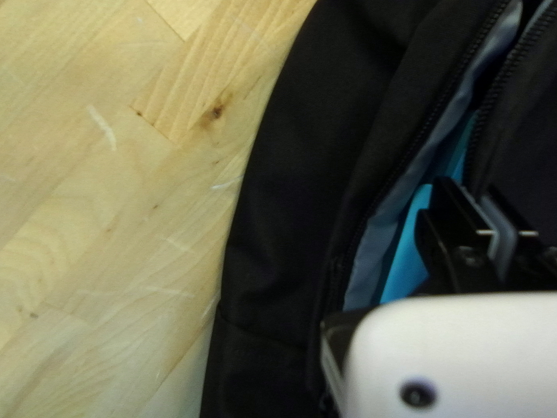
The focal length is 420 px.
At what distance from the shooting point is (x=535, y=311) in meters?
0.08

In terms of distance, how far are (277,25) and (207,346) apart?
187 millimetres

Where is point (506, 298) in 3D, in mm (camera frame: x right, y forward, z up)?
(45, 80, -17)

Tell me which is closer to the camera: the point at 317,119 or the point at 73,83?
the point at 73,83

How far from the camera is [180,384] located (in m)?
0.25

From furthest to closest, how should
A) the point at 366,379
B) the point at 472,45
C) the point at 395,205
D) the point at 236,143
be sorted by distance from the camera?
the point at 236,143, the point at 395,205, the point at 472,45, the point at 366,379

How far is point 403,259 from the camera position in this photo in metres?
0.18

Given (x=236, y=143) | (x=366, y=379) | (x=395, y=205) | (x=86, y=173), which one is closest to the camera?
(x=366, y=379)

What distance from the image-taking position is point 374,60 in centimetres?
20.3

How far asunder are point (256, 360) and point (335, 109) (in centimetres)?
14.1

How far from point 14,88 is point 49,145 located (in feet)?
0.08

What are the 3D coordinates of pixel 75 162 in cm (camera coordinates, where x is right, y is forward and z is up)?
(-8.9, 18.8, 2.0)

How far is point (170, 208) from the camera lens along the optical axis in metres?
0.22

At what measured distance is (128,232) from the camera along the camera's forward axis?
0.21m

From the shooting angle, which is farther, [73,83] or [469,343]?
[73,83]

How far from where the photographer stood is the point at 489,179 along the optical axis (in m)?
0.14

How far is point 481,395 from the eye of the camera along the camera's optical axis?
6.3cm

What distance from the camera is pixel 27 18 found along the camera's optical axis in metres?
0.16

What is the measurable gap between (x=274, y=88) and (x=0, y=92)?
4.76 inches

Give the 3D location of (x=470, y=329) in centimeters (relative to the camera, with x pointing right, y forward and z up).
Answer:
(3.4, 7.3, -2.1)

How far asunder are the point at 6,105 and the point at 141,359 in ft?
0.47

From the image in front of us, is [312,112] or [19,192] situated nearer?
[19,192]

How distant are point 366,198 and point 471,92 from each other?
2.17 inches
